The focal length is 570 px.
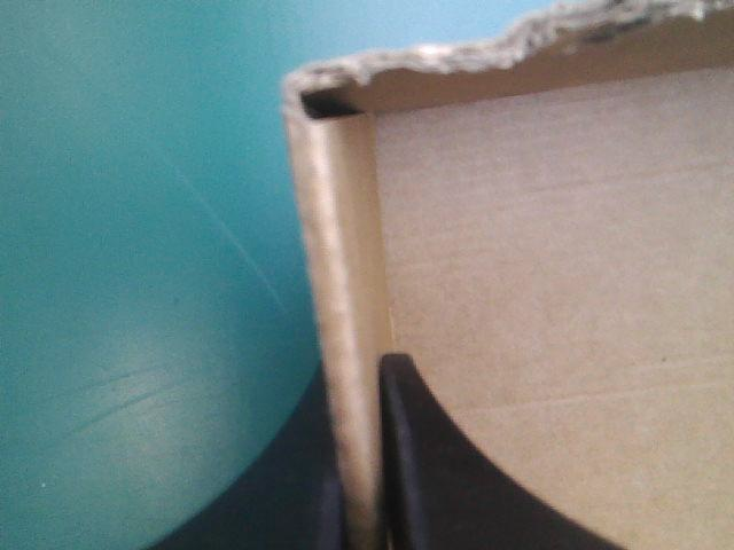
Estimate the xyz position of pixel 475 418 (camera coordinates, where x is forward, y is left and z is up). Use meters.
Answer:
(0.200, -0.040, -0.060)

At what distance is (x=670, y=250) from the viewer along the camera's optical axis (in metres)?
0.194

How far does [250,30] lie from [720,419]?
235 millimetres

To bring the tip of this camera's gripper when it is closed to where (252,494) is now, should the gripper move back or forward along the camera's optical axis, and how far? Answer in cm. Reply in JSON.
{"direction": "back", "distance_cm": 5.0}

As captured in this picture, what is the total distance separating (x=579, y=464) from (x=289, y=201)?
0.494 feet

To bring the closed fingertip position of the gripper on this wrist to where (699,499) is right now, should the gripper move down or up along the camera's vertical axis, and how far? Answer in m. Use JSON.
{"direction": "down", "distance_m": 0.058}

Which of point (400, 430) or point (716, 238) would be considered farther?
point (716, 238)

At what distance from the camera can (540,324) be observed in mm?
196

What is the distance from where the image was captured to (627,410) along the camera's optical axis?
0.200m

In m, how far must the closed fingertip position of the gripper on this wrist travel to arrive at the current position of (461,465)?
0.046

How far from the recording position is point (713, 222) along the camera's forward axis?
0.192m

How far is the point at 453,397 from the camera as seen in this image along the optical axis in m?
0.199

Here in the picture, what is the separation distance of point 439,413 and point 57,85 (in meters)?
0.233

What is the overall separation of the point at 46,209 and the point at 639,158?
0.774 feet

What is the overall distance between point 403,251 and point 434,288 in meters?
0.017

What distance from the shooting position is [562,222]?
19.3 centimetres

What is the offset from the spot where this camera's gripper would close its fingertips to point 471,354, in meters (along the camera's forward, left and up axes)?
(0.077, -0.036, -0.006)

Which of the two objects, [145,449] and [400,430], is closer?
[400,430]

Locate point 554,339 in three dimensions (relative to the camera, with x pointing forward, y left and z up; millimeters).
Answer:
(197, -66, -32)

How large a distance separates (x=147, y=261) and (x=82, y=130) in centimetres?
6.3

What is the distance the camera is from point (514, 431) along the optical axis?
0.201 meters

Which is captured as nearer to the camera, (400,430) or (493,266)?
(400,430)

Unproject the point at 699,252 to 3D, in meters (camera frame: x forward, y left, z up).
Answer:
(0.194, -0.114, -0.002)

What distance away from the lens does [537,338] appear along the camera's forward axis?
0.646ft

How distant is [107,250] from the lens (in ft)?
0.808
